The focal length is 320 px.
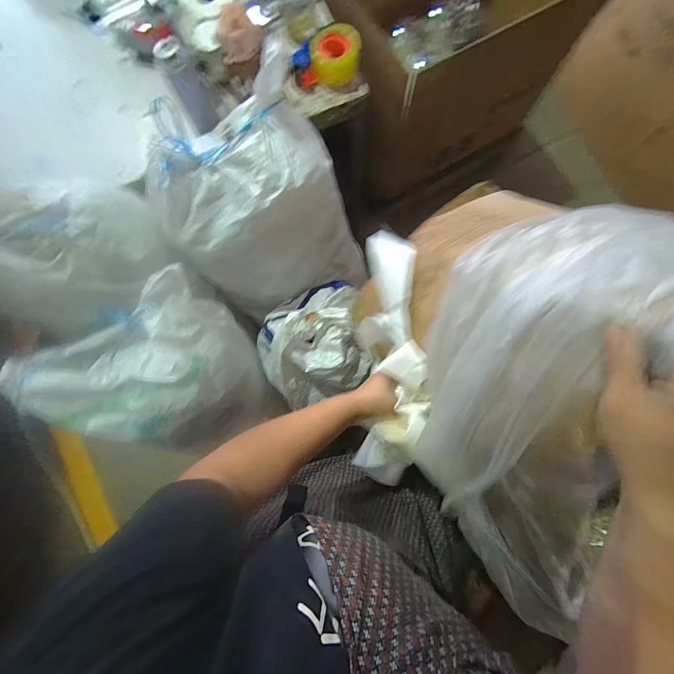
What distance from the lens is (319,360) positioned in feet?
2.66

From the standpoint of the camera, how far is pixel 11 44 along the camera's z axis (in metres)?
0.78

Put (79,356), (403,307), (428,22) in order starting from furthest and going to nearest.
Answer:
1. (428,22)
2. (79,356)
3. (403,307)

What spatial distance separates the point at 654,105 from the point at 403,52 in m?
0.96

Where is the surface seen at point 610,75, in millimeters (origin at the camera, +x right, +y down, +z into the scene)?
(1079, -1035, 1266)

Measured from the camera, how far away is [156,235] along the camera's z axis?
691mm

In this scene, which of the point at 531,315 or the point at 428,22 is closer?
the point at 531,315

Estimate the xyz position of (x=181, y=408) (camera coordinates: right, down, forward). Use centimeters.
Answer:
(-32.9, 15.1, 67.6)

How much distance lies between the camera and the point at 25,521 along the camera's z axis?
1354 millimetres

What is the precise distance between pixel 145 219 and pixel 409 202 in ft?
3.33

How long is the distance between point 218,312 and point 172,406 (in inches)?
9.03

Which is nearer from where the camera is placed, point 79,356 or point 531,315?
point 531,315

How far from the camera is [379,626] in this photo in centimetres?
22.9

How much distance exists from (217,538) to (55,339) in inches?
23.39

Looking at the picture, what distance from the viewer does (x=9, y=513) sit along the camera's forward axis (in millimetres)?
1282

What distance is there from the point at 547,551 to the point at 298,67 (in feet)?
3.32

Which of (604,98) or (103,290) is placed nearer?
(103,290)

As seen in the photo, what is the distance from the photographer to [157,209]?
25.90 inches

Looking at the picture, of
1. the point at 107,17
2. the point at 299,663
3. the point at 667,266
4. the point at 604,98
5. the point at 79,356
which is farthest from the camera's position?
the point at 604,98

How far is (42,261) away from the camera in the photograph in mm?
606

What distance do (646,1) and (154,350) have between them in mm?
1914

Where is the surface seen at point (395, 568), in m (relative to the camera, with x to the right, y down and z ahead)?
(0.055, 0.218, 0.301)

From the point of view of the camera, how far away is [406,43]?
1092 millimetres
